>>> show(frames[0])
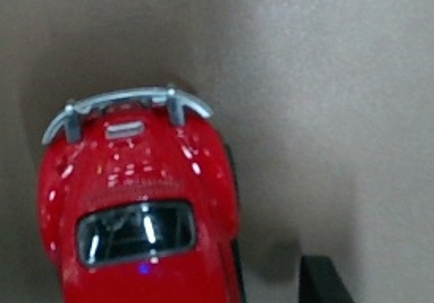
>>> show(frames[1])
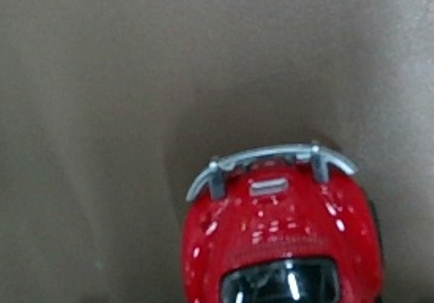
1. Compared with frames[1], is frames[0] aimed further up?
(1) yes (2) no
2
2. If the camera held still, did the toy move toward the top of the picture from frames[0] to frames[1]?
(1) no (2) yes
1
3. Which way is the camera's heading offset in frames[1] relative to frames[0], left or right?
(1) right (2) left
2
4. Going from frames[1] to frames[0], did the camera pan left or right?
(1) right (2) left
1
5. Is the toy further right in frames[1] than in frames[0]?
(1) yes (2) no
1
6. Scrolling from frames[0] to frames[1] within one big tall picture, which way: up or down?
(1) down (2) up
2
